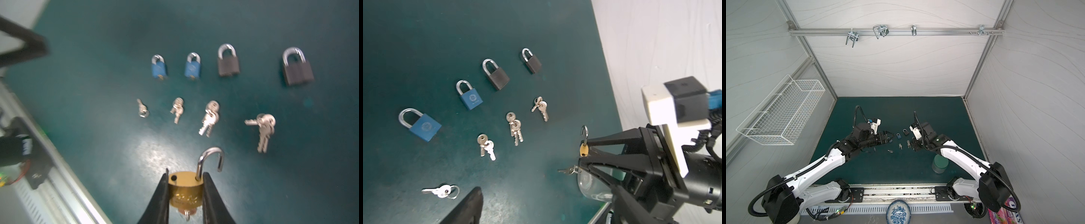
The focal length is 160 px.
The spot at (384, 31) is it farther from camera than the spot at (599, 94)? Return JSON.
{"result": false}
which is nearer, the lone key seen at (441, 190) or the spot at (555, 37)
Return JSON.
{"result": "lone key seen at (441, 190)"}
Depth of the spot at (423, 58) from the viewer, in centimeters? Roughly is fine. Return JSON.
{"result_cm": 22}
